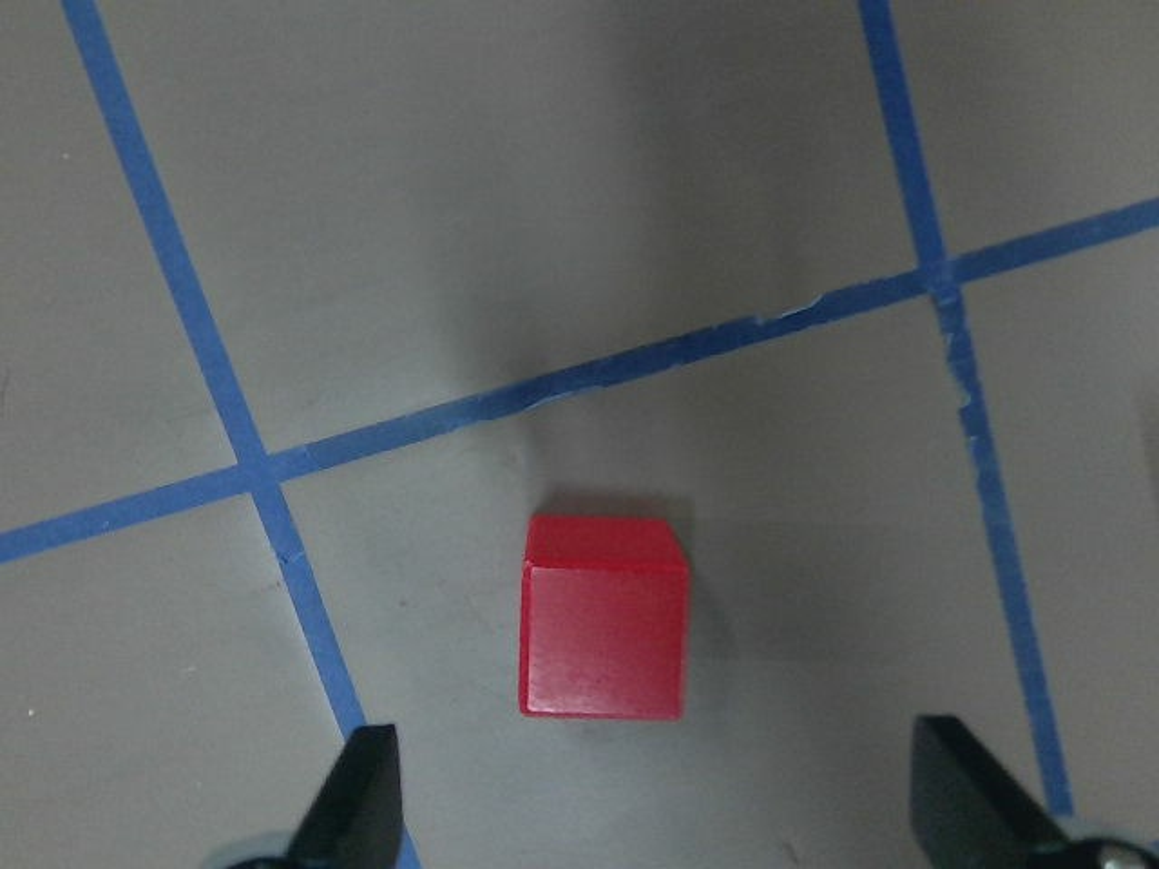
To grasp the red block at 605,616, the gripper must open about 4.7 centimeters.
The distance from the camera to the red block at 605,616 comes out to 23.6 centimeters.
